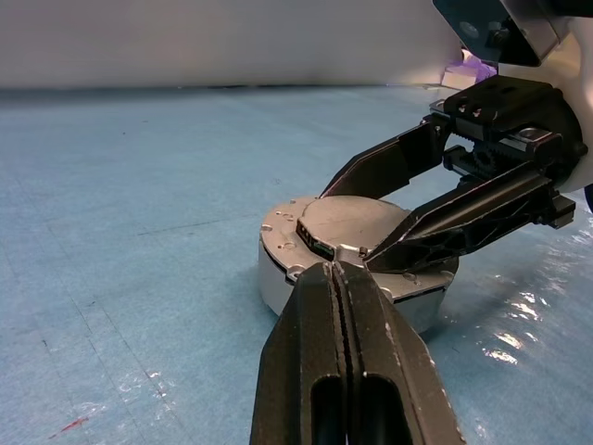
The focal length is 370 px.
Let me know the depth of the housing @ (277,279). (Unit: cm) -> I'd estimate 16 cm.
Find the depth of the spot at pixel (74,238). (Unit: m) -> Roughly 0.22 m from the viewpoint.
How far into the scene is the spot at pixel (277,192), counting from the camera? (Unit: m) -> That's 0.30 m.
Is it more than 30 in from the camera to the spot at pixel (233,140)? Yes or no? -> no
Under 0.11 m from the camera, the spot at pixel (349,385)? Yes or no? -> yes
